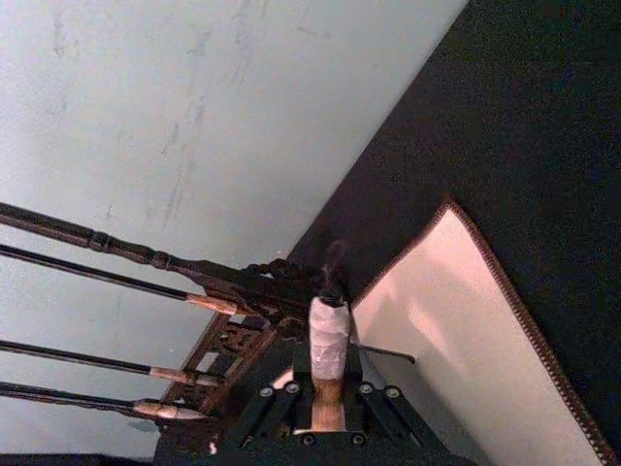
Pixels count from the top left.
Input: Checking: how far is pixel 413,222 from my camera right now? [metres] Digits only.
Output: 0.292
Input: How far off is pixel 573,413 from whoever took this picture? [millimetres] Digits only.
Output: 158
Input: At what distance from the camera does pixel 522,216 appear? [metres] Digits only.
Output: 0.210
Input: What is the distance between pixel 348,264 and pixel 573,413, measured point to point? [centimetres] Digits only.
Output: 21.9
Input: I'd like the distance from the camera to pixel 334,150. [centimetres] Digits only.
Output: 40.4
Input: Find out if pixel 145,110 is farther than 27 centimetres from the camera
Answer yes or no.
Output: yes
